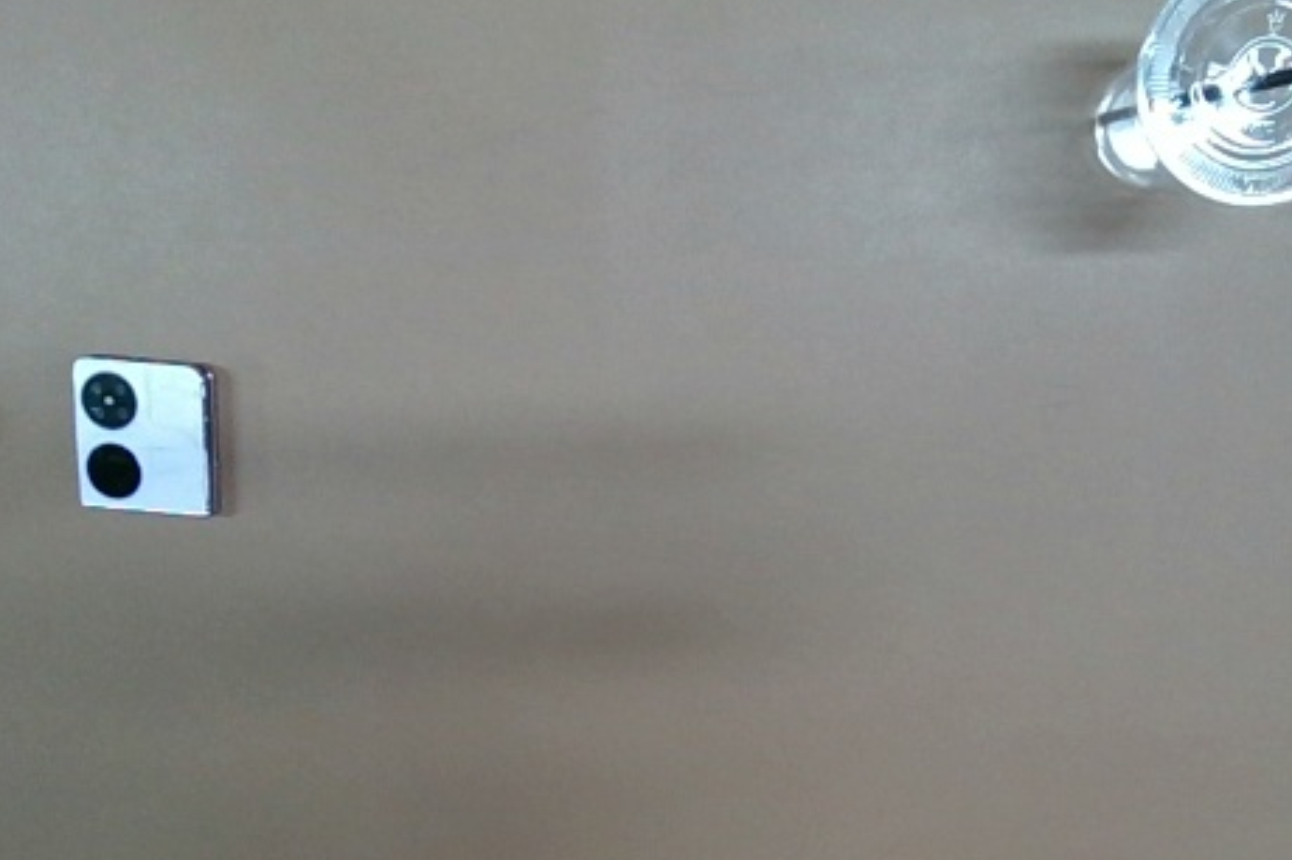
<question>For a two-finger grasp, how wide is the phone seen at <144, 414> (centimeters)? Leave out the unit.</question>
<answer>8</answer>
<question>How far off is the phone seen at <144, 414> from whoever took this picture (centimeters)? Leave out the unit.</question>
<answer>60</answer>
